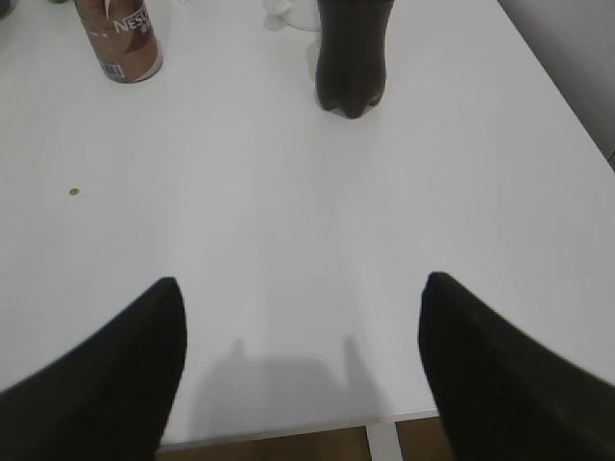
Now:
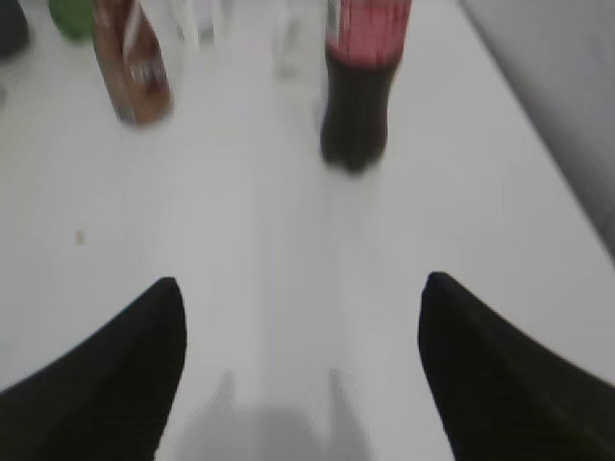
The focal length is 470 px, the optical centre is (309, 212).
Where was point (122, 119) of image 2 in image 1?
[110, 76]
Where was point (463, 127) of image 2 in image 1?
[465, 64]
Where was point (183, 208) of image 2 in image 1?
[180, 165]
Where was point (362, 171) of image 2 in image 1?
[362, 114]
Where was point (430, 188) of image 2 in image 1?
[433, 130]
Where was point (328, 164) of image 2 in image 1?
[326, 110]
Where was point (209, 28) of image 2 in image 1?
out of view
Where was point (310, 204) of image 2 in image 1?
[310, 153]
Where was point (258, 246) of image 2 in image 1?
[260, 199]
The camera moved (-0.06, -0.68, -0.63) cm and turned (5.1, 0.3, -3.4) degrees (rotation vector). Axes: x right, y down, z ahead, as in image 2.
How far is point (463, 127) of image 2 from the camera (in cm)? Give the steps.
Match in image 1: (465, 64)
Lens distortion: small
Without the rotation = (465, 64) rotated by (-5.1, -0.3, 3.4) degrees = (466, 118)
Disparity in y = 118 - 127 = -9 px, too small to triangulate
Estimated depth ~ 47.3 cm
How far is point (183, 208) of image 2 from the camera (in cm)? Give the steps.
Match in image 1: (180, 165)
Lens distortion: small
Without the rotation = (180, 165) rotated by (-5.1, -0.3, 3.4) degrees = (180, 199)
Disparity in y = 199 - 208 = -9 px, too small to triangulate
Estimated depth ~ 39.6 cm
